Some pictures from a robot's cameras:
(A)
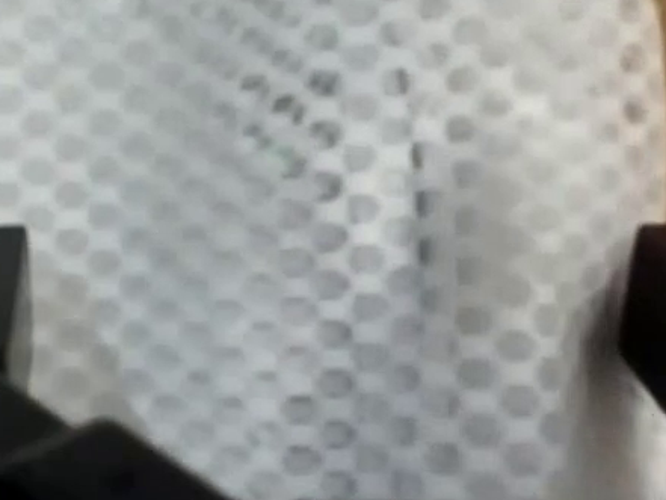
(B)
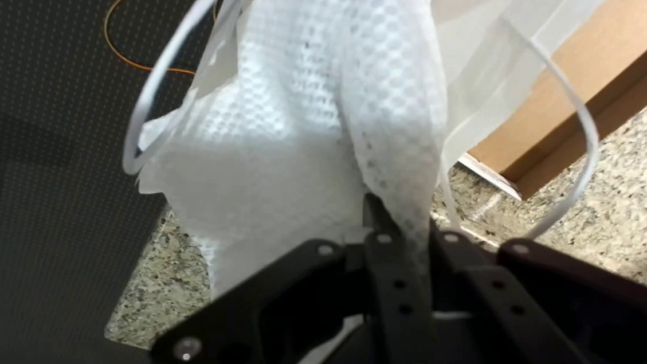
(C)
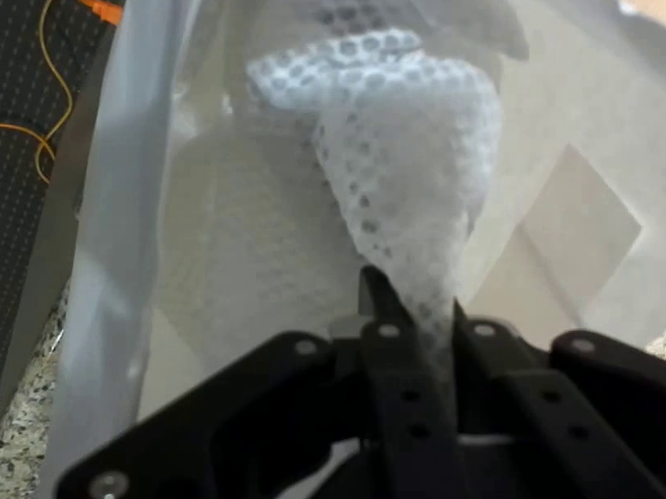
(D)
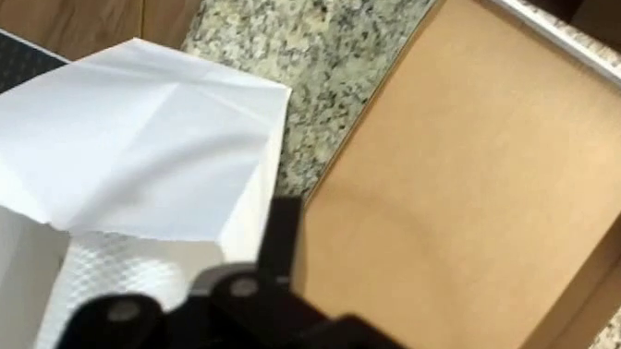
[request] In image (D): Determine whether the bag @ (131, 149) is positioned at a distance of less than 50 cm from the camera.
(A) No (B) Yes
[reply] B
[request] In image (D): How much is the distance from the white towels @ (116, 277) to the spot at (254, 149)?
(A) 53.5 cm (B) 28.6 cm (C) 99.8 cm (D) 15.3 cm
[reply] D
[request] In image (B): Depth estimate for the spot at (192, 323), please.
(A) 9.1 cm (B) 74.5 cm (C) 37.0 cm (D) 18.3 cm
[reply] A
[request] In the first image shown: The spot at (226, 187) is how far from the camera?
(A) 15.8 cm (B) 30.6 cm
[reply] A
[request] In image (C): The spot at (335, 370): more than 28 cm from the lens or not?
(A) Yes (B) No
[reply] B
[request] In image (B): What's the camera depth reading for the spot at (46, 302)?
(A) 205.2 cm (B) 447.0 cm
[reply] A
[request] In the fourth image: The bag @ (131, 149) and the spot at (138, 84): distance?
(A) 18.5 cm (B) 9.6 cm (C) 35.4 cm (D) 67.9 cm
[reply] B
